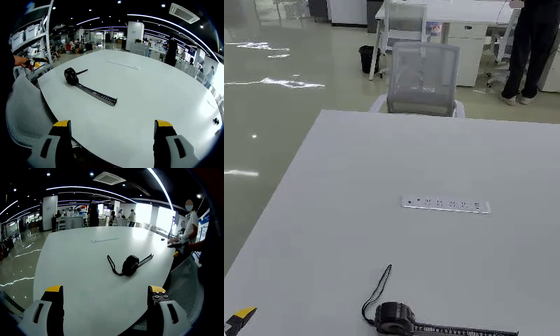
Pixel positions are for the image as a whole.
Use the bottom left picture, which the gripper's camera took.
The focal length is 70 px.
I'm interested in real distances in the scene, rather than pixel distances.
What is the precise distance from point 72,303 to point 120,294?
0.173 m

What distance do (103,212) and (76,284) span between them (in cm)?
580.9

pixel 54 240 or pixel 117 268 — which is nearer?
pixel 117 268

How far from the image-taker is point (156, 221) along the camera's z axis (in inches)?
170.17

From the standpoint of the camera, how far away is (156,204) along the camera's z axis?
12.349 ft

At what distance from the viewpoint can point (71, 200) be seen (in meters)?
4.399

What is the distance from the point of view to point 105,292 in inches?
9.59

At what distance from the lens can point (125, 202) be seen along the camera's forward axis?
5.624m

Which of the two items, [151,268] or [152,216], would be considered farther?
[152,216]

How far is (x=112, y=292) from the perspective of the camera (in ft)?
0.810

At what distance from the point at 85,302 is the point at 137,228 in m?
1.937

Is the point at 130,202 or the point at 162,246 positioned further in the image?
the point at 130,202

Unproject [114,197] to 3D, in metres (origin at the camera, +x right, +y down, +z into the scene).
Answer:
(0.428, -4.638, 4.838)

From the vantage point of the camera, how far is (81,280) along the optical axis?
0.273 meters

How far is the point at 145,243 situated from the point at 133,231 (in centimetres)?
59.4

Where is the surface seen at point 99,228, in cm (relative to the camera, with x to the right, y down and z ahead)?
(-14.5, -37.3, 107.8)

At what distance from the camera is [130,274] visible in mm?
333
